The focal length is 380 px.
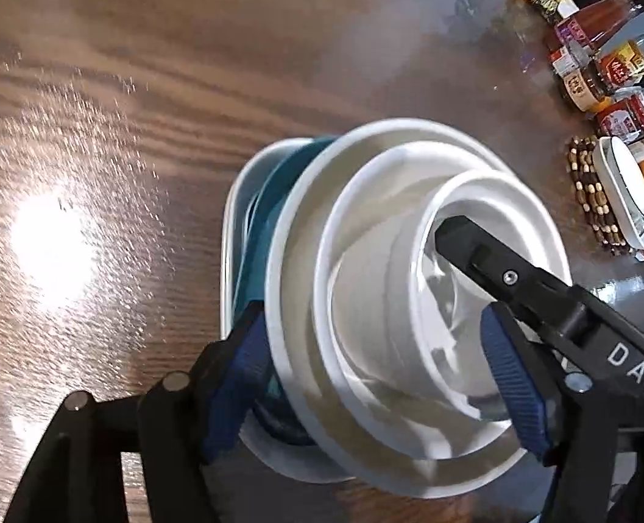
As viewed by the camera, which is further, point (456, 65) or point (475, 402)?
point (456, 65)

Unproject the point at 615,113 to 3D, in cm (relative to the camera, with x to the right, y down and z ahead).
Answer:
(43.4, -21.2, 39.8)

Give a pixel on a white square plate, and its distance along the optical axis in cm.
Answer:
(235, 229), 14.4 cm

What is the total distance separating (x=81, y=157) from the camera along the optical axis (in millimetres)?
140

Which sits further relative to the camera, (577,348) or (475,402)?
(475,402)

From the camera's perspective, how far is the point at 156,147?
0.158 m

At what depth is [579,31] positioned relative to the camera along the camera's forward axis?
1.269 ft

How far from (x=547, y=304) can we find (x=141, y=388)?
5.92 inches

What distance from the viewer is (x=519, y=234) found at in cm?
13.5

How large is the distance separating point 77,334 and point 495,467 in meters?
0.168

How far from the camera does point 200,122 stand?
0.171m

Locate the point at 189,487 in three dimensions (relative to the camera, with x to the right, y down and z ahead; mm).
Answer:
(-24, 39, 53)

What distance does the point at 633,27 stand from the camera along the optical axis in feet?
5.370

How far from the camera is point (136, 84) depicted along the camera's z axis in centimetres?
15.7

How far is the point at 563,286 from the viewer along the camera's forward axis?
3.97 inches

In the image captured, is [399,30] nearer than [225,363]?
No

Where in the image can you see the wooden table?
(77, 58)

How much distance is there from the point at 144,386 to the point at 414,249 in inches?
4.64

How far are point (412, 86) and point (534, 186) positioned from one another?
0.151 metres

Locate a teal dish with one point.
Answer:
(272, 204)
